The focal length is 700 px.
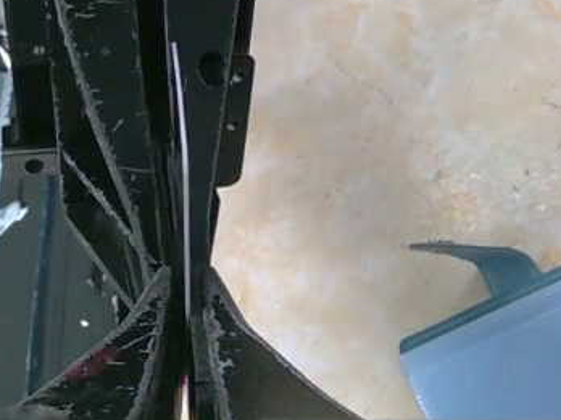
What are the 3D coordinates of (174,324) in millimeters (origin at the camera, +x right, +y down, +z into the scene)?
(-17, 18, 112)

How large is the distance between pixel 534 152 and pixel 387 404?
125mm

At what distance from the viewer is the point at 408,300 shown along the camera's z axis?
312 mm

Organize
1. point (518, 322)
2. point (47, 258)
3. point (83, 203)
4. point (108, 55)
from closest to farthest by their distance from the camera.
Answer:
point (108, 55) → point (83, 203) → point (518, 322) → point (47, 258)

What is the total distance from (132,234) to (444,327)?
0.15 metres

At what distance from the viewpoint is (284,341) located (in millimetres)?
333

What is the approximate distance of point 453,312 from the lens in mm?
299

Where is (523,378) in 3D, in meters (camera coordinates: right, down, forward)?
(0.084, 0.059, 0.257)

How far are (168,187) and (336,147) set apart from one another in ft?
0.66

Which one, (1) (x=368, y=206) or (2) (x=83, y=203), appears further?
(1) (x=368, y=206)

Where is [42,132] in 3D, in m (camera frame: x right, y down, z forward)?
(-0.076, -0.025, 0.216)

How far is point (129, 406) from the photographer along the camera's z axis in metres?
0.08

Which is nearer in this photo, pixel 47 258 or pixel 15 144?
pixel 15 144

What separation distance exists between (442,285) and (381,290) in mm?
27

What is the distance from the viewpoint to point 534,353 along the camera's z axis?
257 mm

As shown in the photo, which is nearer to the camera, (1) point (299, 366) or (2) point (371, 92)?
(1) point (299, 366)

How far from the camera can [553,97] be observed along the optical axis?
12.50 inches

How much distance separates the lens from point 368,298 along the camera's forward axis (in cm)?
32.1

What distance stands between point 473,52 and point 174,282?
0.26 meters

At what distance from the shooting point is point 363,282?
32.6cm

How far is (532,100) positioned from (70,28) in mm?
227

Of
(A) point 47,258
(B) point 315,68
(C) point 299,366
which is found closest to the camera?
(C) point 299,366

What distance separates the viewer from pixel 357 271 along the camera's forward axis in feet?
1.08
